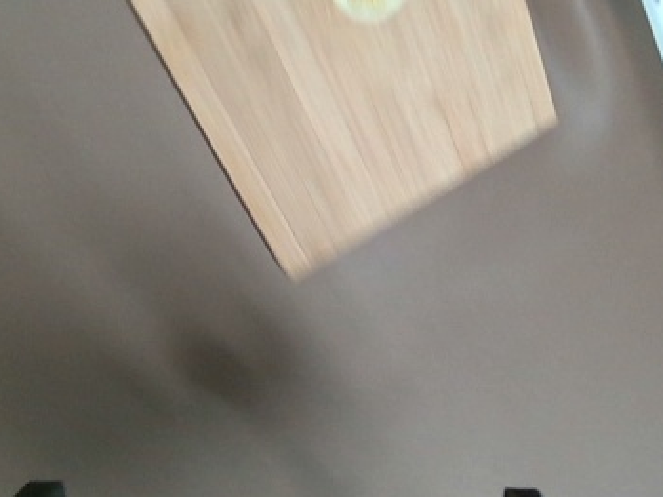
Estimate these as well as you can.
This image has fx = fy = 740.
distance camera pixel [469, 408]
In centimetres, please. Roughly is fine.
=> 67 centimeters
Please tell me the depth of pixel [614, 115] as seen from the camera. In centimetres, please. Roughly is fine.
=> 59 centimeters
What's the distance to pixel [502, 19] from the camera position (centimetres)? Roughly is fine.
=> 52 centimeters
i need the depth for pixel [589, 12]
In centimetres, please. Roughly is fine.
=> 55 centimeters
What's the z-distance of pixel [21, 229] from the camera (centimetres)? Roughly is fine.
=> 47 centimeters
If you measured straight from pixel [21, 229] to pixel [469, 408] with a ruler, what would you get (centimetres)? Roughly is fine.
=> 41 centimeters
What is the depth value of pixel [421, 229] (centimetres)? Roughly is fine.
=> 57 centimeters
